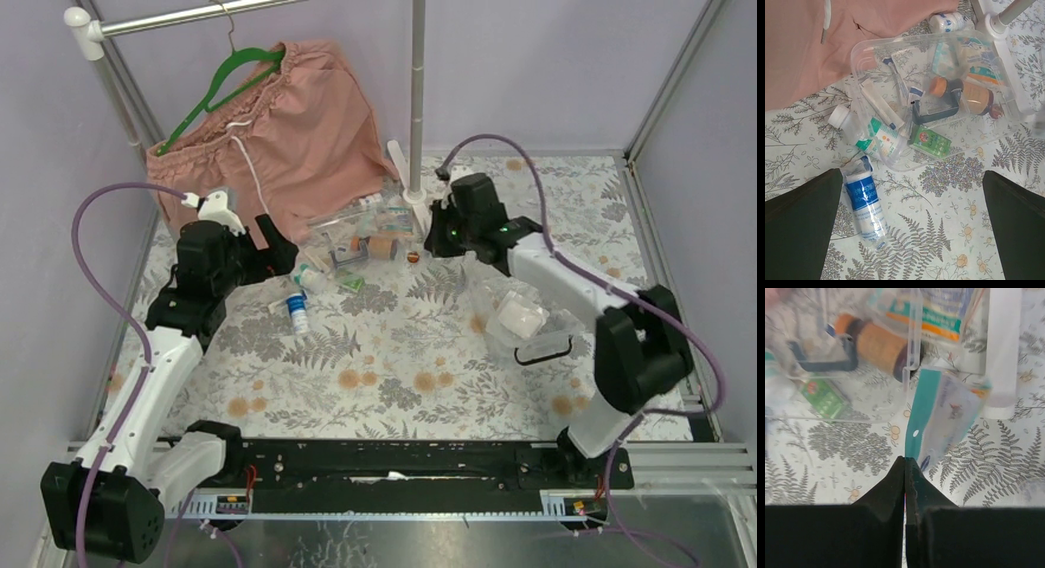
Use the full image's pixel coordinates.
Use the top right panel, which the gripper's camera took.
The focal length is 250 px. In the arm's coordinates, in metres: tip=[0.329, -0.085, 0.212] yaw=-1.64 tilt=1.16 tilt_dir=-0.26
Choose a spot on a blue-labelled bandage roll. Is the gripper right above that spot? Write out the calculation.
Blue-labelled bandage roll: pixel (864, 201)
Spot straight below the gripper: (858, 189)
Error right in the picture ≈ 0.008 m
Error up in the picture ≈ -0.013 m
Picture right, in the arm's axes = (cos(yaw), sin(yaw)) = (cos(-1.64), sin(-1.64)) = (-0.069, -0.998)
Picture up, in the arm's axes = (-sin(yaw), cos(yaw)) = (0.998, -0.069)
Move = error right × picture right + error up × picture up = 0.008 × (-0.069, -0.998) + (-0.013) × (0.998, -0.069) = (-0.014, -0.007) m
Target = tip + move = (0.329, -0.085) + (-0.014, -0.007) = (0.315, -0.092) m
Length of the move = √((-0.014)² + (-0.007)²) = 0.016 m
Lined up (within 0.02 m)? 0.016 < 0.02, so yes
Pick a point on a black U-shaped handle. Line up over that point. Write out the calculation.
Black U-shaped handle: pixel (933, 111)
Spot straight below the gripper: (858, 189)
Error right in the picture ≈ 0.102 m
Error up in the picture ≈ 0.115 m
Picture right, in the arm's axes = (cos(yaw), sin(yaw)) = (cos(-1.64), sin(-1.64)) = (-0.069, -0.998)
Picture up, in the arm's axes = (-sin(yaw), cos(yaw)) = (0.998, -0.069)
Move = error right × picture right + error up × picture up = 0.102 × (-0.069, -0.998) + 0.115 × (0.998, -0.069) = (0.108, -0.110) m
Target = tip + move = (0.329, -0.085) + (0.108, -0.110) = (0.437, -0.195) m
Length of the move = √(0.108² + (-0.110)²) = 0.154 m
Lined up already (within 0.02 m)? 0.154 ≥ 0.02, so no
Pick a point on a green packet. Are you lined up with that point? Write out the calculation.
Green packet: pixel (930, 142)
Spot straight below the gripper: (858, 189)
Error right in the picture ≈ 0.103 m
Error up in the picture ≈ 0.071 m
Picture right, in the arm's axes = (cos(yaw), sin(yaw)) = (cos(-1.64), sin(-1.64)) = (-0.069, -0.998)
Picture up, in the arm's axes = (-sin(yaw), cos(yaw)) = (0.998, -0.069)
Move = error right × picture right + error up × picture up = 0.103 × (-0.069, -0.998) + 0.071 × (0.998, -0.069) = (0.064, -0.108) m
Target = tip + move = (0.329, -0.085) + (0.064, -0.108) = (0.393, -0.193) m
Length of the move = √(0.064² + (-0.108)²) = 0.126 m
Lined up (within 0.02 m)? 0.126 ≥ 0.02, so no
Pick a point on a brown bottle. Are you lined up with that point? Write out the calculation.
Brown bottle: pixel (971, 96)
Spot straight below the gripper: (858, 189)
Error right in the picture ≈ 0.160 m
Error up in the picture ≈ 0.143 m
Picture right, in the arm's axes = (cos(yaw), sin(yaw)) = (cos(-1.64), sin(-1.64)) = (-0.069, -0.998)
Picture up, in the arm's axes = (-sin(yaw), cos(yaw)) = (0.998, -0.069)
Move = error right × picture right + error up × picture up = 0.160 × (-0.069, -0.998) + 0.143 × (0.998, -0.069) = (0.132, -0.170) m
Target = tip + move = (0.329, -0.085) + (0.132, -0.170) = (0.461, -0.255) m
Length of the move = √(0.132² + (-0.170)²) = 0.215 m
Lined up (within 0.02 m)? 0.215 ≥ 0.02, so no
